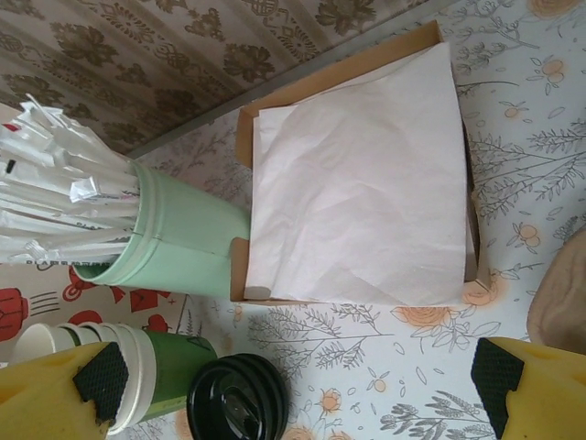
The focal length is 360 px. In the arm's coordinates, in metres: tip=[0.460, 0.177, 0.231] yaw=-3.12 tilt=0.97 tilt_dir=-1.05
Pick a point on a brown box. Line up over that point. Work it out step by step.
Brown box: pixel (426, 37)
Going straight down, the gripper lands at: (468, 354)
Error right in the image: about 0.023 m (measured in the arm's xy plane; from this camera angle, the point appears left of the landing spot)
Error up in the image: about 0.239 m
Image right, in the arm's axes = (cos(yaw), sin(yaw)) = (cos(-3.12), sin(-3.12)) = (-1.000, -0.022)
Image up, in the arm's axes = (-sin(yaw), cos(yaw)) = (0.022, -1.000)
Move = error right * image right + error up * image up = 0.023 * (-1.000, -0.022) + 0.239 * (0.022, -1.000) = (-0.018, -0.240) m
New position = tip + move = (0.460, 0.177) + (-0.018, -0.240) = (0.442, -0.063) m
Length of the move = sqrt((-0.018)^2 + (-0.240)^2) = 0.241 m
Lined up before the move (within 0.02 m)? 0.241 >= 0.02, so no
